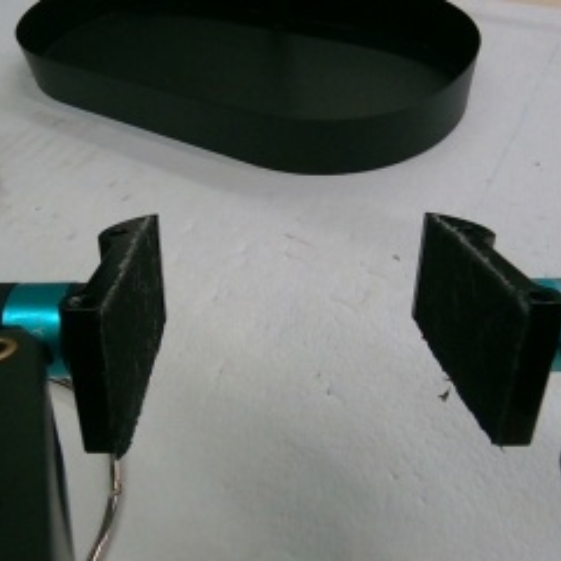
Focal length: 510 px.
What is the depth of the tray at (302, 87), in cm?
29.0
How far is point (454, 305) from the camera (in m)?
0.098
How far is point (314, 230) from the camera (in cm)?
21.7
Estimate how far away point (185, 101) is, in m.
0.244
